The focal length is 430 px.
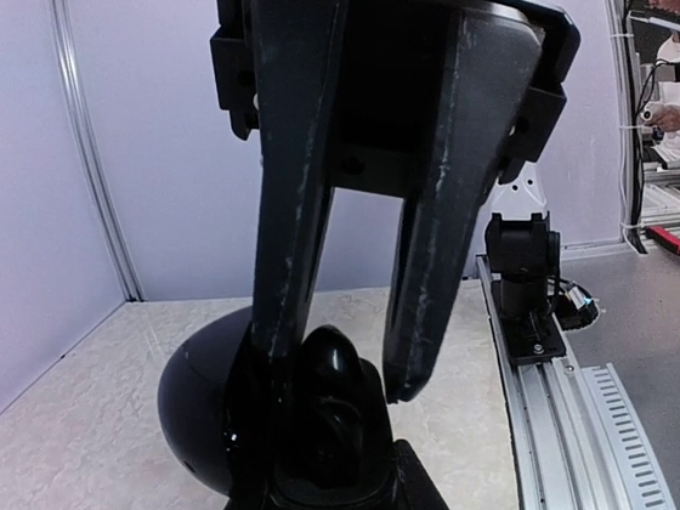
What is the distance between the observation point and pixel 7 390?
0.550 meters

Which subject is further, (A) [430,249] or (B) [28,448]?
(B) [28,448]

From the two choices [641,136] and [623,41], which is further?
[641,136]

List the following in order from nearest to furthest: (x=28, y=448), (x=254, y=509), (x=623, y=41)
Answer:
(x=254, y=509)
(x=28, y=448)
(x=623, y=41)

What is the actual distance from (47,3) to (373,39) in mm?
960

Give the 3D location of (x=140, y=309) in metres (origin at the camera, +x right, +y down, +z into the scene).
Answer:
(-0.403, 0.111, 0.800)

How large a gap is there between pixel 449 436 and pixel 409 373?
0.352 m

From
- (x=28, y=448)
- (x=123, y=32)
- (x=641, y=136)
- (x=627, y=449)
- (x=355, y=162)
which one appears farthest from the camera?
(x=123, y=32)

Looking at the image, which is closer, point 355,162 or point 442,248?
point 442,248

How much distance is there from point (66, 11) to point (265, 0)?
943 millimetres

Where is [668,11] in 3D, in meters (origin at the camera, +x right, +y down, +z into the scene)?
(0.487, -0.352, 0.426)

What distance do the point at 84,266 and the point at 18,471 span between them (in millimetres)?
486

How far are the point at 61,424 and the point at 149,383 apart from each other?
146 millimetres

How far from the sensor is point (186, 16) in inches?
25.95

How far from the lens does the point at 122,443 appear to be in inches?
16.92

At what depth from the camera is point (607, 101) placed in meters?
0.587

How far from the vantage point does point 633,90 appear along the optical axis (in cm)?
54.9

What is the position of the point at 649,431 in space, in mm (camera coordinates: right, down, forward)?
(289, 165, 304)

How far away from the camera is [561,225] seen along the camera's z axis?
686mm

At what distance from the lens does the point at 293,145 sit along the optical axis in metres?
0.076

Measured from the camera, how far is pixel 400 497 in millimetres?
67

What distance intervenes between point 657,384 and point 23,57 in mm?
1104

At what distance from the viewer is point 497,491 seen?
0.306 metres
